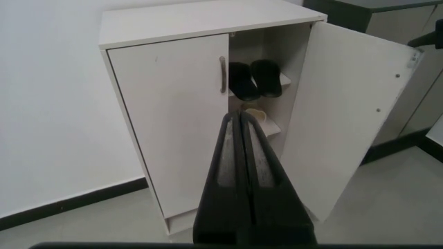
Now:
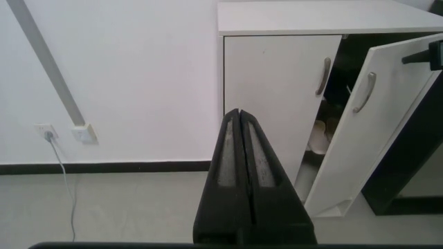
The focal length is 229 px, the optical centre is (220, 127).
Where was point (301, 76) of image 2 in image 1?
[201, 78]
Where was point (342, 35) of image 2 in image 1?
[229, 33]
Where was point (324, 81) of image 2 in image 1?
[224, 78]
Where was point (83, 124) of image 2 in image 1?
out of view
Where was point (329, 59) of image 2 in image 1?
[223, 58]
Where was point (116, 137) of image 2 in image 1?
[22, 178]
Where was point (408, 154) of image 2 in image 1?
hidden
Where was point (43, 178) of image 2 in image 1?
out of view
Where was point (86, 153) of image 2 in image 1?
out of view
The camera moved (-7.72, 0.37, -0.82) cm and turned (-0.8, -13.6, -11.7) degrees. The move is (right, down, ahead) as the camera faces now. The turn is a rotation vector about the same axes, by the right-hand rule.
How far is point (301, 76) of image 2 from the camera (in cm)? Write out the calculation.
Same point in image 1: (201, 78)
Lens distortion: small
Corrected for the turn = (201, 78) rotated by (0.8, 13.6, 11.7) degrees = (266, 77)
Disparity in x = 266 − 301 = -35 px
Pixels from centre = 266 − 220 = 46 px
Depth = (focal length × move right − pixels from centre × move ahead) ÷ disparity = (229 × (-7.72) − 46 × (-0.82)) ÷ (-35) = (-1767.88 − (-37.72)) ÷ (-35) = -1730.16 ÷ (-35) = 49.4 cm
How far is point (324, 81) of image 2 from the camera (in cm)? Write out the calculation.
Same point in image 1: (224, 78)
Lens distortion: small
Corrected for the turn = (224, 78) rotated by (0.8, 13.6, 11.7) degrees = (290, 80)
Disparity in x = 290 − 324 = -34 px
Pixels from centre = 290 − 220 = 70 px
Depth = (focal length × move right − pixels from centre × move ahead) ÷ disparity = (229 × (-7.72) − 70 × (-0.82)) ÷ (-34) = (-1767.88 − (-57.4)) ÷ (-34) = -1710.48 ÷ (-34) = 50.3 cm
